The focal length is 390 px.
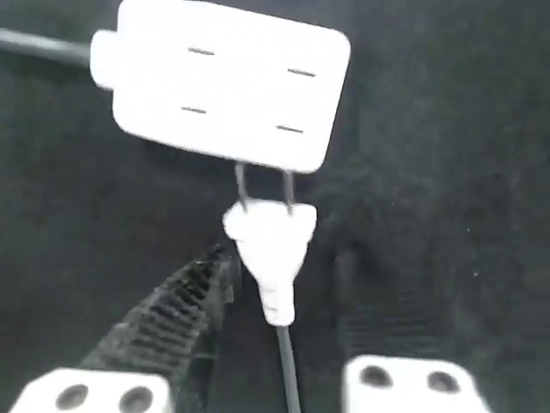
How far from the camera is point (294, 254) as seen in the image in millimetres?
115

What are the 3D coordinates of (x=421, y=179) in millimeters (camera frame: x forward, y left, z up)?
(115, -41, 8)

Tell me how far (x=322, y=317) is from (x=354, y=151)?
0.197 ft

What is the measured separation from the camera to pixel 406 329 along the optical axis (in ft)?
0.300

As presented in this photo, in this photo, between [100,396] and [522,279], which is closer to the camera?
[100,396]

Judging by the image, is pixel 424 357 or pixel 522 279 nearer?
pixel 424 357

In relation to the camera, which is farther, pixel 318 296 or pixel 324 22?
pixel 318 296

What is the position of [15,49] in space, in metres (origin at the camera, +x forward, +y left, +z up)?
(0.112, 0.078, 0.046)

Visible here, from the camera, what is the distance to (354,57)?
0.104 meters

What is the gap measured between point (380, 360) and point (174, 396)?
0.138 ft

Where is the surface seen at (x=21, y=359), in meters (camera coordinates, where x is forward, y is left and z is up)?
(0.147, 0.100, -0.058)

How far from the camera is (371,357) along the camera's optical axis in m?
0.083

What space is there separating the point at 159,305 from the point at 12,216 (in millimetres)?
72

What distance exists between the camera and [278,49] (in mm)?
94

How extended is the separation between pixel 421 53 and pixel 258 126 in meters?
0.048

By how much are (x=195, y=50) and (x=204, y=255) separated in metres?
0.061

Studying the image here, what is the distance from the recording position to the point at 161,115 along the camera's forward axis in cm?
9.6

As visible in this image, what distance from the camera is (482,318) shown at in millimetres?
132

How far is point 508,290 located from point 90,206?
14.0 centimetres

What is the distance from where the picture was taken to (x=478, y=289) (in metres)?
0.129

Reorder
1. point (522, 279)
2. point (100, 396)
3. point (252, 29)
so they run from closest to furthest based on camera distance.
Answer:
point (100, 396) → point (252, 29) → point (522, 279)

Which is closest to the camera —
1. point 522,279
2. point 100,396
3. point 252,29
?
point 100,396

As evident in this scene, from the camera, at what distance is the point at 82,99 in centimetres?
11.7
